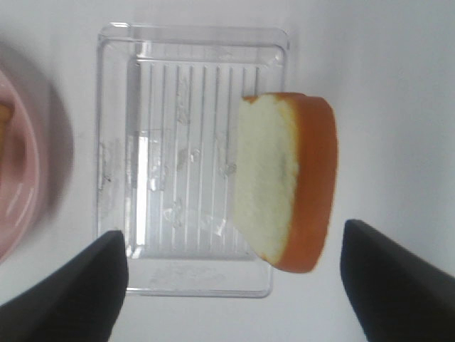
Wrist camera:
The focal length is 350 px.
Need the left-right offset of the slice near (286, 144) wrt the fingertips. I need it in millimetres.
33 mm to the right
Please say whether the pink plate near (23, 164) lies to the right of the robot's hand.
no
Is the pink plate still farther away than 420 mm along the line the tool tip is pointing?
no
